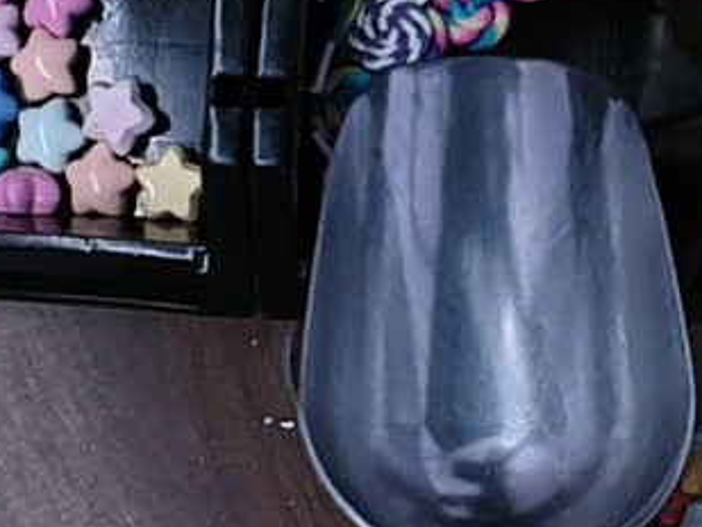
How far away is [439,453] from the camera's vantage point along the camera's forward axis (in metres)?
0.106

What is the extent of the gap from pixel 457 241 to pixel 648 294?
31 millimetres

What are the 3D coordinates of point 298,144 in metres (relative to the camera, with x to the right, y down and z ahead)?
(-0.012, -0.028, 0.179)

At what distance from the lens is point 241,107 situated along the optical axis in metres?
0.170

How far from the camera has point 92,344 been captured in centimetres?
27.0

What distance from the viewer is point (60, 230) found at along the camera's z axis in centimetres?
20.5

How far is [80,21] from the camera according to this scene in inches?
9.14

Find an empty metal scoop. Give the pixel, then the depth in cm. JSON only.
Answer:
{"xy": [496, 316], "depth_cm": 11.3}

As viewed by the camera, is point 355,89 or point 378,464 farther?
point 355,89

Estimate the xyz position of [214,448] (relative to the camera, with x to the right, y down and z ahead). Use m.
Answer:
(-0.051, 0.067, 0.275)

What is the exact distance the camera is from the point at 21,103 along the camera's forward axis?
233 millimetres

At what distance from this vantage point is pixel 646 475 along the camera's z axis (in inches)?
3.97

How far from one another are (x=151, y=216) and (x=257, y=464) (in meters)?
0.103

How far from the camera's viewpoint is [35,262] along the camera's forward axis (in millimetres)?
203

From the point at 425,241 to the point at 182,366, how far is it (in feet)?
0.578

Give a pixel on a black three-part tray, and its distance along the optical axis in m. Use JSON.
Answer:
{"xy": [271, 271], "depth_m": 0.199}

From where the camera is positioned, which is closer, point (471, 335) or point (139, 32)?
point (471, 335)

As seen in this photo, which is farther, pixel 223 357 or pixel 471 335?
pixel 223 357

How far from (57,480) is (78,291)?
95 mm
